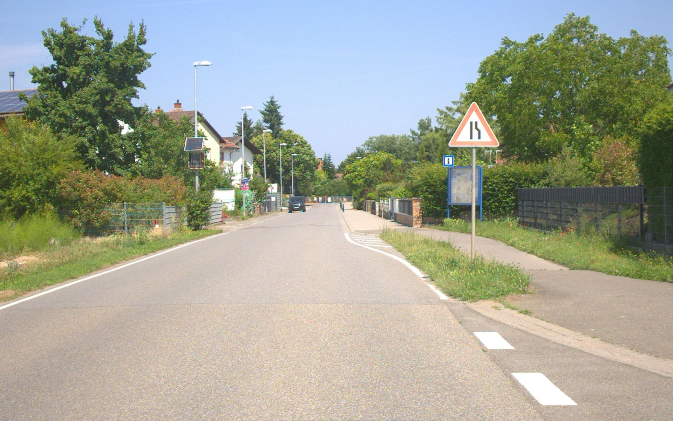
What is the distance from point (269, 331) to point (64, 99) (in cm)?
4385

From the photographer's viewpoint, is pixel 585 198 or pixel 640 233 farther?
pixel 585 198

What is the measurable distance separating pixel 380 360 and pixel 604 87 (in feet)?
145

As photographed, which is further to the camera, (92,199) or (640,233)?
(92,199)

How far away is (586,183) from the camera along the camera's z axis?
41093 mm

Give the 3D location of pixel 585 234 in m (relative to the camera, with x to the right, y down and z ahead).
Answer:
(7.17, 0.79, 34.23)

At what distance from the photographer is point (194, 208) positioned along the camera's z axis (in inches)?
1932

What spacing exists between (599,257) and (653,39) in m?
31.1

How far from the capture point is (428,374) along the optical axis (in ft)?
33.3

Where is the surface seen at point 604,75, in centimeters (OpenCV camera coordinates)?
(1205, -576, 5349)

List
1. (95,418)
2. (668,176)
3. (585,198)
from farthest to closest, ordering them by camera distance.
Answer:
(585,198) > (668,176) > (95,418)

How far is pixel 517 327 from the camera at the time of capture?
13.6 metres

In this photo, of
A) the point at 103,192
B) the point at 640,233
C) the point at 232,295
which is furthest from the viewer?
the point at 103,192

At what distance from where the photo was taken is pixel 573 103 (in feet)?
183

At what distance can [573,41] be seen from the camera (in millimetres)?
56181

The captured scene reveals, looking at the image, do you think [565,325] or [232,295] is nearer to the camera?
[565,325]

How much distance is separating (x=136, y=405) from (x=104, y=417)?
1.63 ft

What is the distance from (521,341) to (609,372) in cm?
221

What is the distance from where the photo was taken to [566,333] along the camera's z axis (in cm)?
1310

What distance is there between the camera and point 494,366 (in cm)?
1058

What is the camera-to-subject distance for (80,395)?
9.11 meters

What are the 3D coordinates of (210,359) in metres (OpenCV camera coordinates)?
(-1.14, 1.41, 11.12)

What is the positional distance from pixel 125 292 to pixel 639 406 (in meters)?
11.7
